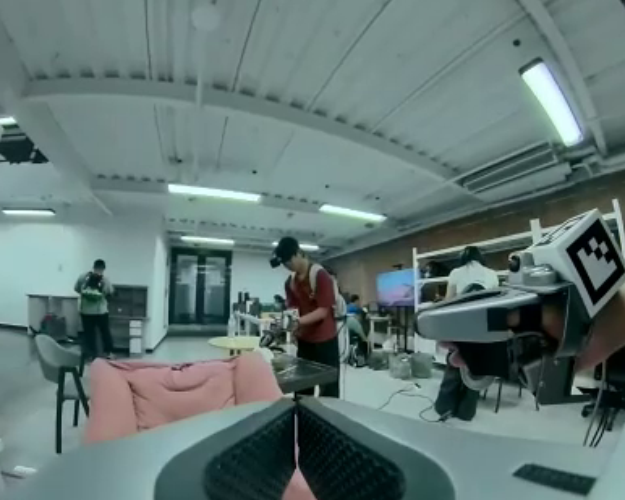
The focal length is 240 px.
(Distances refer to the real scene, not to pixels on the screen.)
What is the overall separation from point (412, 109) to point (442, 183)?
160.0cm

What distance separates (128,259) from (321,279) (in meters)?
4.575

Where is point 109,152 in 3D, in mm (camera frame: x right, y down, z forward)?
(-2772, -1417, 2703)

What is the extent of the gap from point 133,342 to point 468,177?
21.243ft

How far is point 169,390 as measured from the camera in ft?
2.221

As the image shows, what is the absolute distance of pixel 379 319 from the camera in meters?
5.114

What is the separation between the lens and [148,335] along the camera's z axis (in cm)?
421.5

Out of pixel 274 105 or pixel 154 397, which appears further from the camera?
pixel 274 105

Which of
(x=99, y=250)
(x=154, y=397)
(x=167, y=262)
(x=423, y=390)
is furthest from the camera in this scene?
(x=167, y=262)

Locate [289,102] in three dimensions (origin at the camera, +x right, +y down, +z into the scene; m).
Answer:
(-0.223, -1.500, 2.315)

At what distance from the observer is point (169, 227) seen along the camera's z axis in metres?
5.286

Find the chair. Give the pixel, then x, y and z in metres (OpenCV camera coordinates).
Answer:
[169,390], at (-0.488, 0.475, 0.677)

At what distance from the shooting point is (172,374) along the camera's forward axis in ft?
2.375

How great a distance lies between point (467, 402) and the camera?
6.044ft

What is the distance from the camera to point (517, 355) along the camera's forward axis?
0.587 ft

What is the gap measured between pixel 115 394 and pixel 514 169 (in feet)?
14.551

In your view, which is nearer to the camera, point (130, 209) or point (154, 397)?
point (154, 397)

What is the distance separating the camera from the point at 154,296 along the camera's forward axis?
4.505 m
